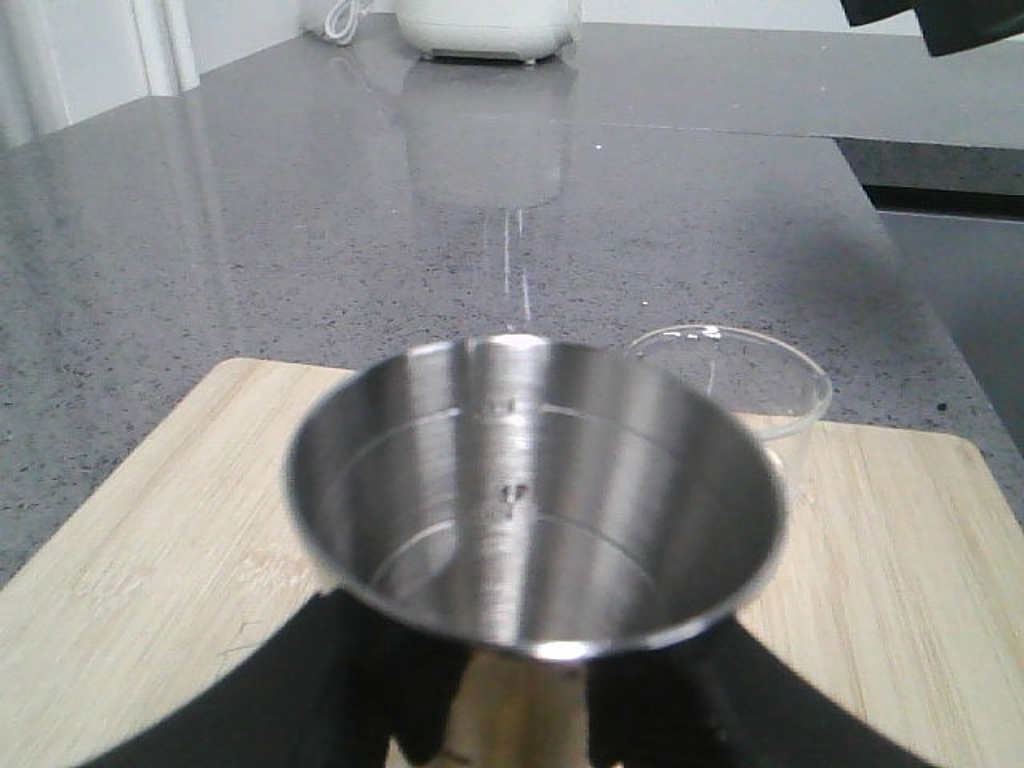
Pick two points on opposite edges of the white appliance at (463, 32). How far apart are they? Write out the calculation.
Real span ≈ 20.5 cm
Endpoints: (400, 32), (576, 32)
Span in the image = 576 − 400 = 176 px
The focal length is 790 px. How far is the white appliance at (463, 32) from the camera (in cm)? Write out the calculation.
Distance from the camera = focal length × real span / span in the image = 790 × 20.5 / 176 = 92.0 cm
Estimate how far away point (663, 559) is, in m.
0.123
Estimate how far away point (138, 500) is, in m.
0.240
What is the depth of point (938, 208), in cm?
69.1
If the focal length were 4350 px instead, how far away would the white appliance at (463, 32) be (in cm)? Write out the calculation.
Distance from the camera = focal length × real span / span in the image = 4350 × 20.5 / 176 = 506.7 cm
